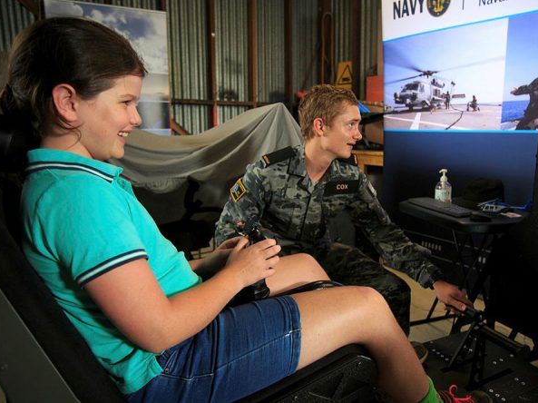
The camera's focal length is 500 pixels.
1. how far is it the sailor in camouflage uniform at 322,198 to point 92,109
(Unit: inches)
approximately 45.0 inches
2. depth of the joystick grip
(Unit: inches)
approximately 46.3 inches
3. how far away is the teal polo shirt at 93,247 from the camera in this shot
(Unit: inches)
approximately 33.1 inches
